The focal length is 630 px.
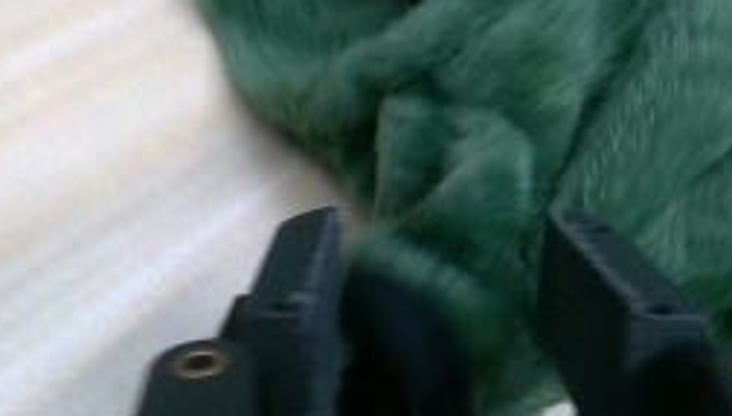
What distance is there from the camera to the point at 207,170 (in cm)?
15.5

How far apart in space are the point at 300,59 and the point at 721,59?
98mm

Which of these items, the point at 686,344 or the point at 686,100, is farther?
the point at 686,100

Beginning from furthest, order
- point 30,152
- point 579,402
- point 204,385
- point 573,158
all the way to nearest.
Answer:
point 30,152 → point 573,158 → point 579,402 → point 204,385

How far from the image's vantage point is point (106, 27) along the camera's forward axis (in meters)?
0.172

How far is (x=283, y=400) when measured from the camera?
74 millimetres

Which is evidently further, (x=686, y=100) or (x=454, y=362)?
(x=686, y=100)

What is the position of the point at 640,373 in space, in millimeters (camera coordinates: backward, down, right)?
(-71, 19, 32)

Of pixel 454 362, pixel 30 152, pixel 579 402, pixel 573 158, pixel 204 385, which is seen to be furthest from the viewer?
pixel 30 152

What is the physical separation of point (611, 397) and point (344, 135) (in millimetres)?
89

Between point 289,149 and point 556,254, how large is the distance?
0.087 meters

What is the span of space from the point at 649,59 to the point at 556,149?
0.093 ft

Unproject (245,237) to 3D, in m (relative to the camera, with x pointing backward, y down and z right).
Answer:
(-0.148, 0.007, -0.028)

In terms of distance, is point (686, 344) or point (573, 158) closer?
point (686, 344)

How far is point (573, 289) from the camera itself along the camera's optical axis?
87 millimetres

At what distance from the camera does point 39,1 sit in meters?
0.173

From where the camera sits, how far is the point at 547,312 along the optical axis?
9.6 cm

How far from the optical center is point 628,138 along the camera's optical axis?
12.8 centimetres

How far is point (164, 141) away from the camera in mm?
157

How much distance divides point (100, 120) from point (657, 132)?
0.422 feet

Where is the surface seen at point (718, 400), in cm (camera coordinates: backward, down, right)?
(-6.3, 2.0, 3.6)

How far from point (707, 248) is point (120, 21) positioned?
0.507 feet

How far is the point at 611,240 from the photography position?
0.088 metres
